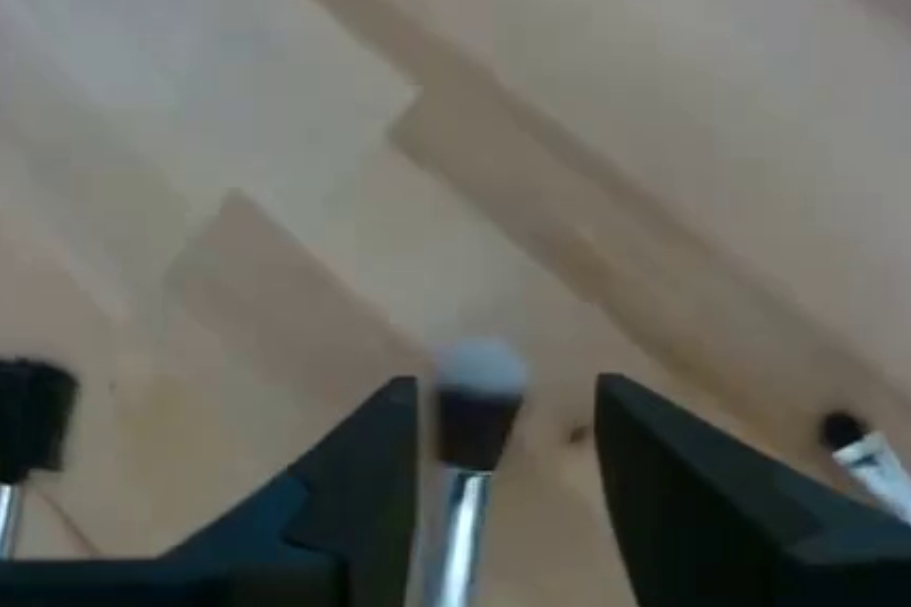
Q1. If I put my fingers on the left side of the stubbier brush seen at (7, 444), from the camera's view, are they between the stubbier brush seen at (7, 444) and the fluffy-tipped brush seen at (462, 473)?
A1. No.

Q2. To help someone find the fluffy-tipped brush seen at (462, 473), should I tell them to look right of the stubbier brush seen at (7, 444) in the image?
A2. Yes.

